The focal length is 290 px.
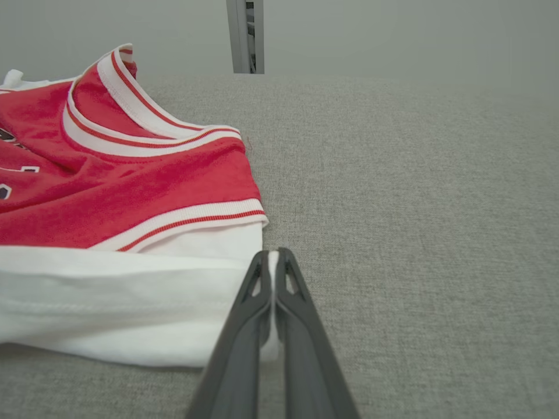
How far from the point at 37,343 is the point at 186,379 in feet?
0.210

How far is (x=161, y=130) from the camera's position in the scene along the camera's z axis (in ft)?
0.690

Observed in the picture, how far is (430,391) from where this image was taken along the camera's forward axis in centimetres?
10.5

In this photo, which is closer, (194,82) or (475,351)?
(475,351)

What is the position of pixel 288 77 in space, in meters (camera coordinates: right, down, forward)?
(0.010, -0.149, 0.336)

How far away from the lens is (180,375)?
0.105 m

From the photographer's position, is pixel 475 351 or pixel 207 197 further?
pixel 207 197

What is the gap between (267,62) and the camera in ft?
2.067

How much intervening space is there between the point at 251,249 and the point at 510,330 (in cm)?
12.2

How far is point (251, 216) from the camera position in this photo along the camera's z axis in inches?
5.84

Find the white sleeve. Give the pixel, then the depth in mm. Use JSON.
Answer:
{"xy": [70, 302], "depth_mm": 107}

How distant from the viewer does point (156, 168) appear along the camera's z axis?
16.6 centimetres

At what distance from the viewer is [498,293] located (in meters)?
0.137

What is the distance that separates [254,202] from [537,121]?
0.298 metres

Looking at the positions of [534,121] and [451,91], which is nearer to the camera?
[534,121]

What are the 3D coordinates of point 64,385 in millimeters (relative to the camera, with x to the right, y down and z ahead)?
(-84, 69, 102)

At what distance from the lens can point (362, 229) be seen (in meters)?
0.159
